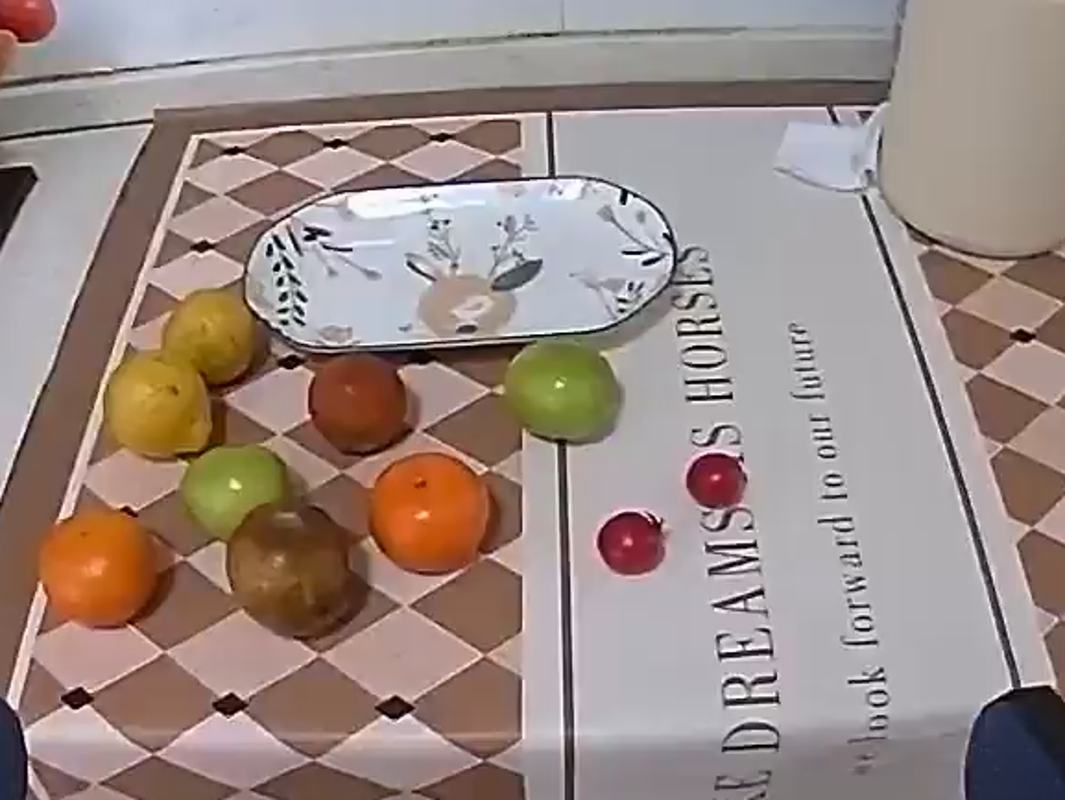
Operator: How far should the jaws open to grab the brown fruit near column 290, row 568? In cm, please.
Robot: ~7.1 cm
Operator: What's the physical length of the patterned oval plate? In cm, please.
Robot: ~28.2 cm
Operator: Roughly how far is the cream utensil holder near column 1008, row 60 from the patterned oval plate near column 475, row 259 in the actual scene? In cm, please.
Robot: ~37.3 cm
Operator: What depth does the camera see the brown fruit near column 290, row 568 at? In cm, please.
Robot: ~54.6 cm
